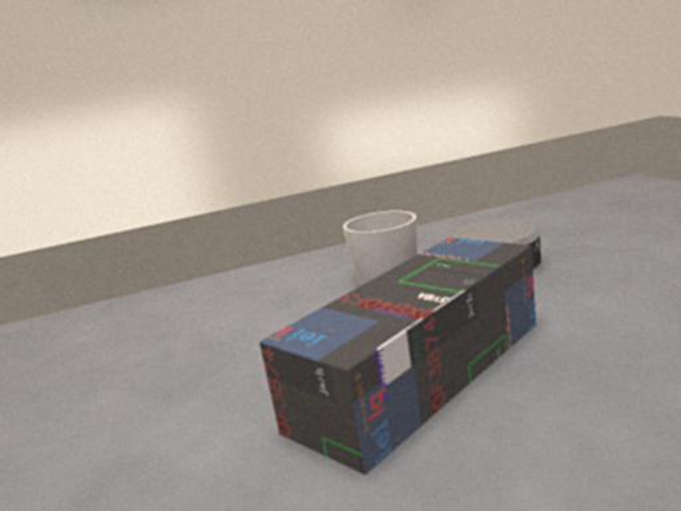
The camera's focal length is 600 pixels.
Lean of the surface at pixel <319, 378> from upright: 0 deg
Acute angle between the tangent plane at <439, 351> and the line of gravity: 0 deg
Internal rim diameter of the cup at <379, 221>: 6.4 centimetres
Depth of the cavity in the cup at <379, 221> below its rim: 5.7 centimetres
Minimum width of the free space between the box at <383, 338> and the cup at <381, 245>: 7.2 centimetres
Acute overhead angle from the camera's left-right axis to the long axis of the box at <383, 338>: 47 deg
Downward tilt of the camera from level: 18 deg
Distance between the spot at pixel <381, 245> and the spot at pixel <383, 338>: 22.2 centimetres
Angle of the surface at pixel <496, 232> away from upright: 90 deg
